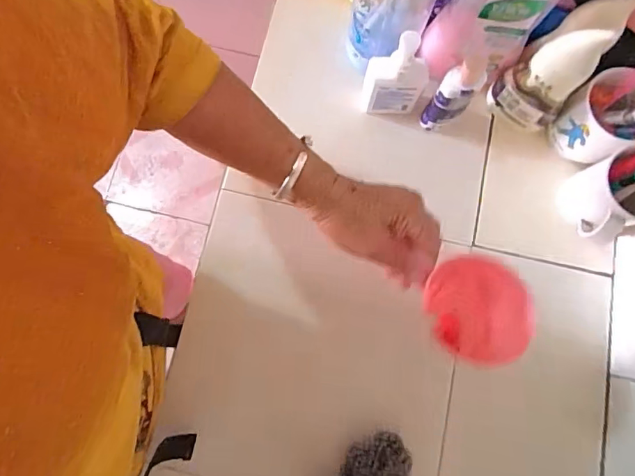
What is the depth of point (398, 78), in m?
0.514
